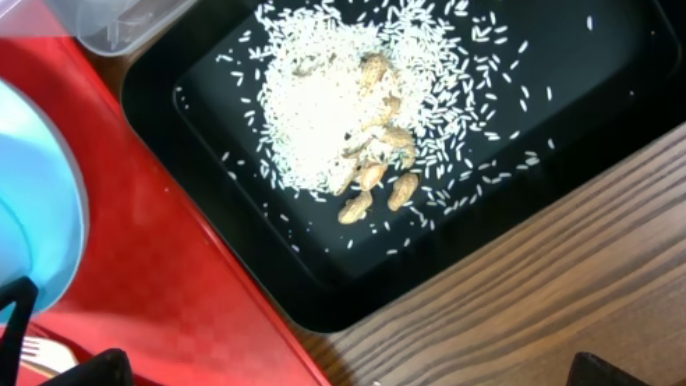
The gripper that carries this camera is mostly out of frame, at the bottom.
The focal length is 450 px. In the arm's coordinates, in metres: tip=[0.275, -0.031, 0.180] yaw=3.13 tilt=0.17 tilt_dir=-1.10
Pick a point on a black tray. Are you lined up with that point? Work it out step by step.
Black tray: at (636, 75)
Where the gripper would land: (375, 182)
Error right in the image ≈ 0.141 m
Error up in the image ≈ 0.062 m
Image right, in the arm's axes = (cos(yaw), sin(yaw)) = (cos(3.13), sin(3.13)) = (-1.000, 0.012)
Image up, in the arm's axes = (-sin(yaw), cos(yaw)) = (-0.012, -1.000)
Move = error right × image right + error up × image up = 0.141 × (-1.000, 0.012) + 0.062 × (-0.012, -1.000) = (-0.142, -0.060) m
Target = tip + move = (0.275, -0.031) + (-0.142, -0.060) = (0.133, -0.091) m
Distance to move = √((-0.142)² + (-0.060)²) = 0.154 m
Lined up (within 0.02 m)? 0.154 ≥ 0.02, so no
